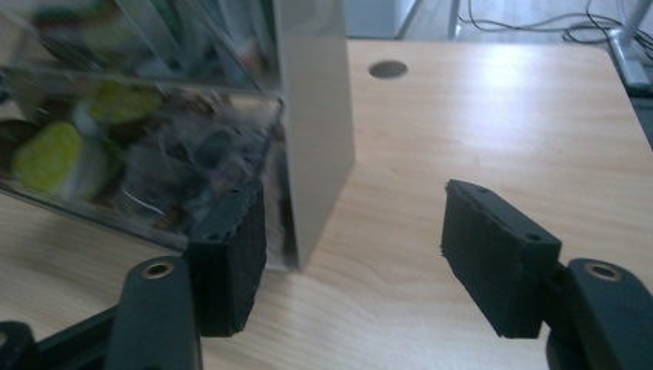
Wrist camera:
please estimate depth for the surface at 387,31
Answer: The surface at 387,31 sits about 181cm away.
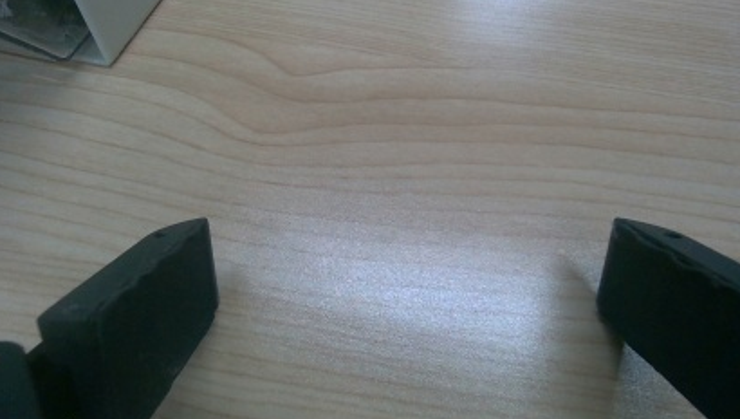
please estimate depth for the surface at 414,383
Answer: The surface at 414,383 sits about 9cm away.
